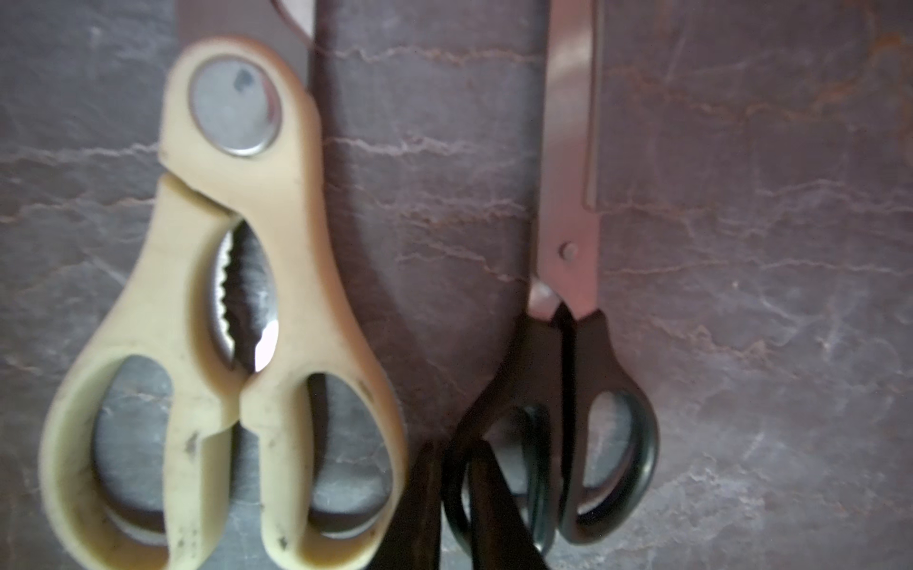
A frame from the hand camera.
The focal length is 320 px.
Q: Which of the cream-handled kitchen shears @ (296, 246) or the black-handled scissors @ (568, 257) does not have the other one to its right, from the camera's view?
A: the black-handled scissors
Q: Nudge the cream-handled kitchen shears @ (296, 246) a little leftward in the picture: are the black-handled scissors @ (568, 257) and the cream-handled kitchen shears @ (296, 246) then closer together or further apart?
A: further apart
